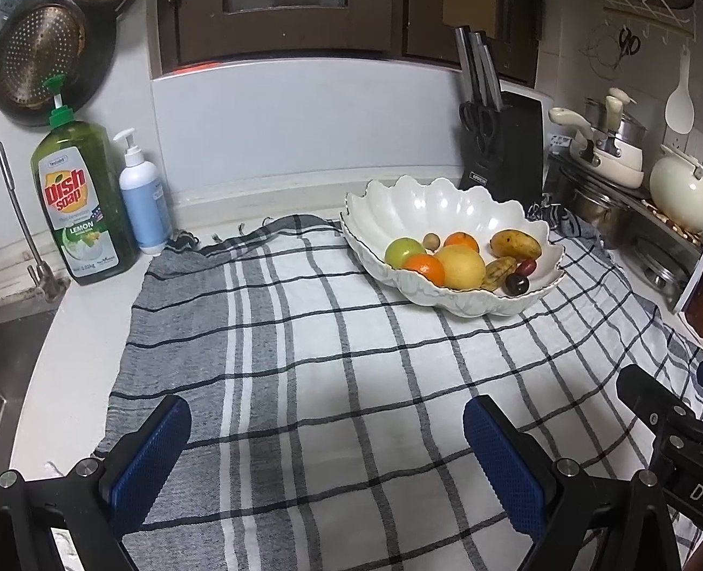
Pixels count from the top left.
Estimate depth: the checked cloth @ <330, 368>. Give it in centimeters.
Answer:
29 cm
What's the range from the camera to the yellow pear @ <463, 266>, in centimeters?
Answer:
34 cm
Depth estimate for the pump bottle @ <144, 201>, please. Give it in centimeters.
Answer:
38 cm
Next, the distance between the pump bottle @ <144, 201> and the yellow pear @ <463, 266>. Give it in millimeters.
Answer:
407 mm
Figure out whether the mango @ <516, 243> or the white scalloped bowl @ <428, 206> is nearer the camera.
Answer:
The mango
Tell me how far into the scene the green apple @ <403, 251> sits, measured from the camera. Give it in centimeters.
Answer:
36 cm
